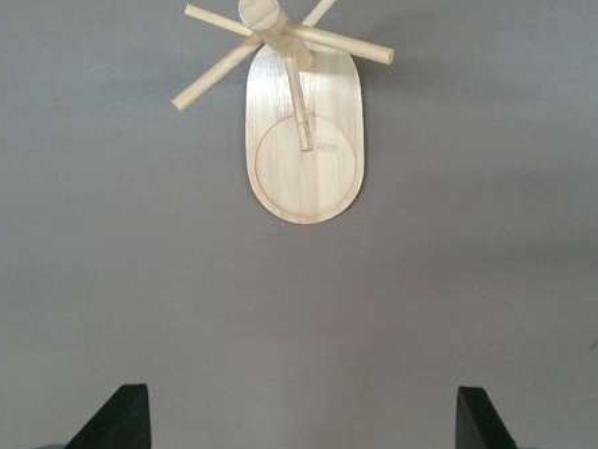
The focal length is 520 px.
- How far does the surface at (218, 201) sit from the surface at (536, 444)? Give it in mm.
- About 515 millimetres
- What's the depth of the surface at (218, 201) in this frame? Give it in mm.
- About 639 millimetres
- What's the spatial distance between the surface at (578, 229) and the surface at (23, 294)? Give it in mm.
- About 695 millimetres
